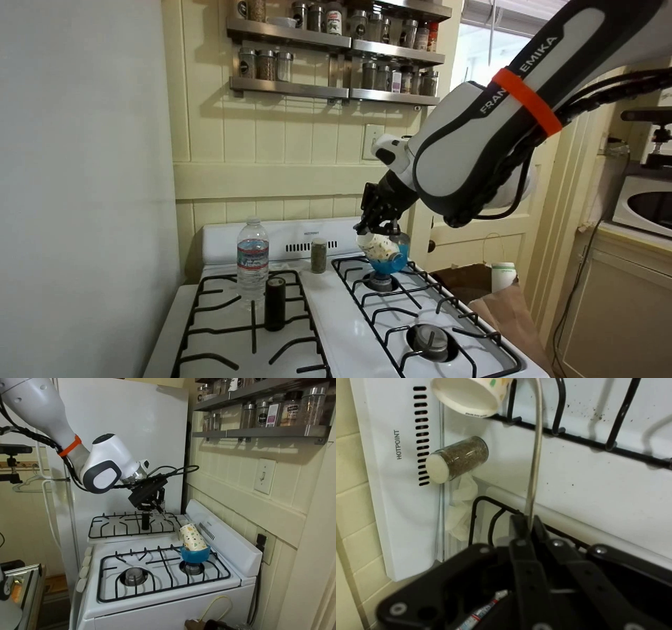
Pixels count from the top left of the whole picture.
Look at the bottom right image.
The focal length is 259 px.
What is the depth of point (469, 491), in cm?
41.6
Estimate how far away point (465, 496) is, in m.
0.422
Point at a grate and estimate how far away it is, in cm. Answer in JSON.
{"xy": [583, 441], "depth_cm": 29.7}
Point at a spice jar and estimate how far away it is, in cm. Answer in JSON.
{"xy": [460, 457], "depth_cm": 33.1}
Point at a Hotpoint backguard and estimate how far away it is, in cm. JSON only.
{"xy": [400, 490], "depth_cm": 41.5}
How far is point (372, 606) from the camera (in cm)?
54.0
